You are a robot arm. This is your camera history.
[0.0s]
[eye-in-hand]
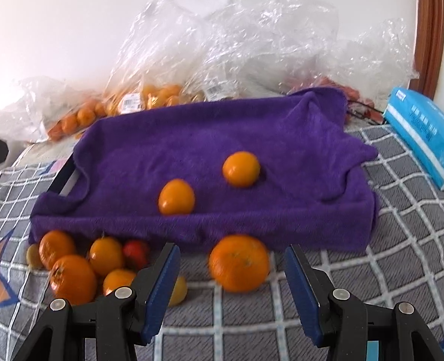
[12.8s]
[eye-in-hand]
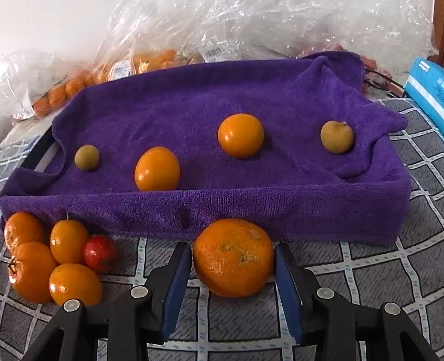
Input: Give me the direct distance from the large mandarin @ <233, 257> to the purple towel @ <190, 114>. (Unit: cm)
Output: Approx. 17.2 cm.
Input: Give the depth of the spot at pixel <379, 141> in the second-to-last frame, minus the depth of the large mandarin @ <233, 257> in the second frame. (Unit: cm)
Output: 15.2 cm.
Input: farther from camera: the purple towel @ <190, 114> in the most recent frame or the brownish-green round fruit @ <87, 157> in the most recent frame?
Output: The purple towel.
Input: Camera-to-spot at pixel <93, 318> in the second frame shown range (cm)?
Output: Approx. 6.3 cm.
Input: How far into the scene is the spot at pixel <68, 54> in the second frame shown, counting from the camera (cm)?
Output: Approx. 37.9 cm.
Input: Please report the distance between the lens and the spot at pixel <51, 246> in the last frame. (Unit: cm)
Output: Approx. 12.0 cm.
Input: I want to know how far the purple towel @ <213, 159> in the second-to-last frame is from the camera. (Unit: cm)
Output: Approx. 26.1 cm.
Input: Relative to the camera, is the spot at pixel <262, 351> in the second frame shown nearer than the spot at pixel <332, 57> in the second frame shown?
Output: Yes.
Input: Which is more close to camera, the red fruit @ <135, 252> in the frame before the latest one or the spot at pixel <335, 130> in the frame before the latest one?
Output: The red fruit @ <135, 252> in the frame before the latest one.
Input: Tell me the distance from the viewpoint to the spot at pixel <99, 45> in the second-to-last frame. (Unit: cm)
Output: Approx. 39.2 cm.
